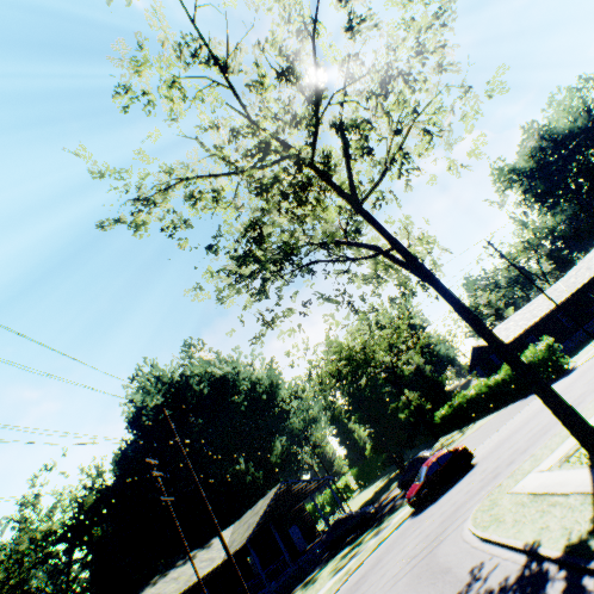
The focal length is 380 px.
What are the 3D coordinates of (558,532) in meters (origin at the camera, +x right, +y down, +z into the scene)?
(6.13, 5.45, 8.94)

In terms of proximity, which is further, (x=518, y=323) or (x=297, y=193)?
(x=518, y=323)

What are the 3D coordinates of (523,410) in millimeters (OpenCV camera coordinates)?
(16592, 8219, 27665)

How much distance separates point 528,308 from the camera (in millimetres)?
45740

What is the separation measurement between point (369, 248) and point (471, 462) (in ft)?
53.5

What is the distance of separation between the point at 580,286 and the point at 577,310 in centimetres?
348

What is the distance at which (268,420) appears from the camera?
66290mm

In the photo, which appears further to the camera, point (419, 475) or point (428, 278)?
point (419, 475)

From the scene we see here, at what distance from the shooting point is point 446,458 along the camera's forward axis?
23.5 metres

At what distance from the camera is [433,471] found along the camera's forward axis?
75.9 feet

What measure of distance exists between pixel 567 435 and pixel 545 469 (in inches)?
101

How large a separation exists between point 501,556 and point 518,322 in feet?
127

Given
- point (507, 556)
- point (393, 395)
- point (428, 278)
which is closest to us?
point (507, 556)

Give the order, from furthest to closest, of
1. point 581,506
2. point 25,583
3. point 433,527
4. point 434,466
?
point 25,583 > point 434,466 > point 433,527 > point 581,506

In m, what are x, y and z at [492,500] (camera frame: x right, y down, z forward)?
(7.37, 7.58, 14.47)

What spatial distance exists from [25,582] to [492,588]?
66.9m

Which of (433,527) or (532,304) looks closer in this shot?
(433,527)

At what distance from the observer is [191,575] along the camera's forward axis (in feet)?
107

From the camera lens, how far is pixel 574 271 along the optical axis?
4430 centimetres

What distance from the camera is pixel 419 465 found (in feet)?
105

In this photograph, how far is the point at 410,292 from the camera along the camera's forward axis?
65.8 feet

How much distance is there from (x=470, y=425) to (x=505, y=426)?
19.4 metres

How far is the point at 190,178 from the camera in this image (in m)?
14.5
